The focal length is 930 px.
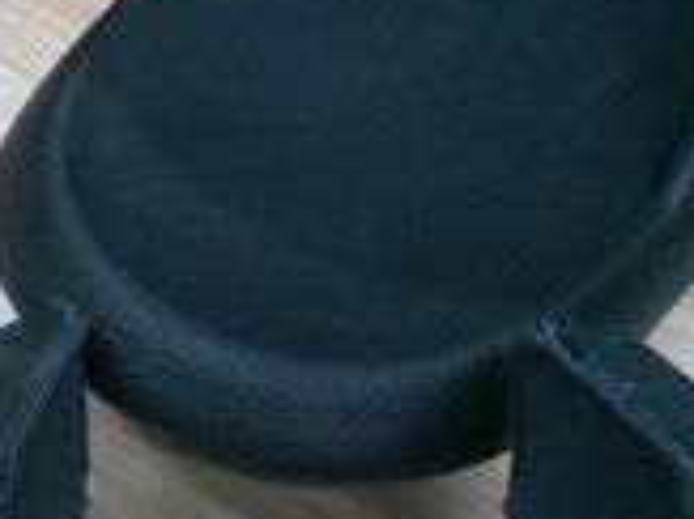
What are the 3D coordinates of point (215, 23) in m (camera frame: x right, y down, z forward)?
(-0.021, -0.036, 0.145)

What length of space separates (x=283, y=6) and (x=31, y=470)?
0.10 m

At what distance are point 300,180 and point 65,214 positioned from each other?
34mm

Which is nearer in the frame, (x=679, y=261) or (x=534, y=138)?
(x=679, y=261)

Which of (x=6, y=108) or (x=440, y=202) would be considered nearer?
(x=440, y=202)

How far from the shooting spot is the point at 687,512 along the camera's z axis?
7.0 cm

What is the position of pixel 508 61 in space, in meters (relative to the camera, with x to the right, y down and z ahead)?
(0.024, -0.030, 0.152)

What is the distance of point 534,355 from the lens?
9.1cm

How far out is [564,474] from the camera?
85 mm

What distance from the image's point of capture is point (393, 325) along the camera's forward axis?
0.328 ft

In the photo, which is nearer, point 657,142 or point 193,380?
point 193,380

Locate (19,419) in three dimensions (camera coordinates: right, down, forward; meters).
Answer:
(-0.026, 0.013, 0.070)

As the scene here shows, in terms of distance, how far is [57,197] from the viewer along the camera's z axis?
3.98 inches

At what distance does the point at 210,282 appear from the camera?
99 millimetres

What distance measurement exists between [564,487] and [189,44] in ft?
0.28

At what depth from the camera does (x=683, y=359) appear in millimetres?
167

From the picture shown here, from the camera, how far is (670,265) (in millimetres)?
113

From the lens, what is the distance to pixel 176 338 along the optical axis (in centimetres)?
9.2

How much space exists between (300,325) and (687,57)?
89 mm

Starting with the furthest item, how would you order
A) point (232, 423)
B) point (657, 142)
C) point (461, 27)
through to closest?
point (461, 27)
point (657, 142)
point (232, 423)

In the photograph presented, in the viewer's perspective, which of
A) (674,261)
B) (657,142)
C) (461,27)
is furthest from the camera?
(461,27)

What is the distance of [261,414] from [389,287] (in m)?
0.02
